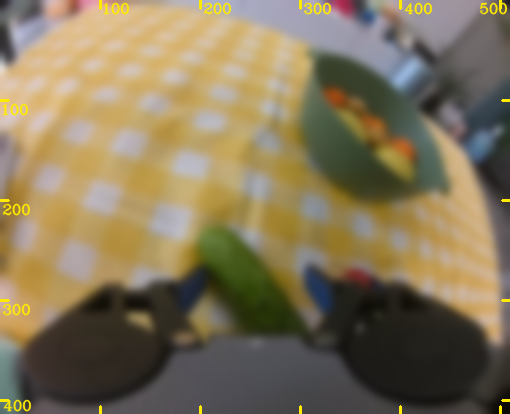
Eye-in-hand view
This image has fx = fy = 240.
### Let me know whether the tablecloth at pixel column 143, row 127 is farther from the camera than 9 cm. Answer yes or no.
Yes.

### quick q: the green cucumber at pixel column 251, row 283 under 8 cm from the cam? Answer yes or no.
No.

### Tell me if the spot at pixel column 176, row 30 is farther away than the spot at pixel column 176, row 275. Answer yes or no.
Yes.

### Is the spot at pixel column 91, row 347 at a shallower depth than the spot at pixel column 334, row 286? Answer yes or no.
Yes.

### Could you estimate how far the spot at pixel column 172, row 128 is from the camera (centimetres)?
20.6

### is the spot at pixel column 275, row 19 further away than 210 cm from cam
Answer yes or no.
No.

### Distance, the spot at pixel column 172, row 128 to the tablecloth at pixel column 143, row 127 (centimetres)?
2.8

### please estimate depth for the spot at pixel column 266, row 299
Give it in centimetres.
13.0

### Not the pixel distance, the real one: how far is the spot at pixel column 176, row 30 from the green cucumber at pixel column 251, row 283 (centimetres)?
38.8

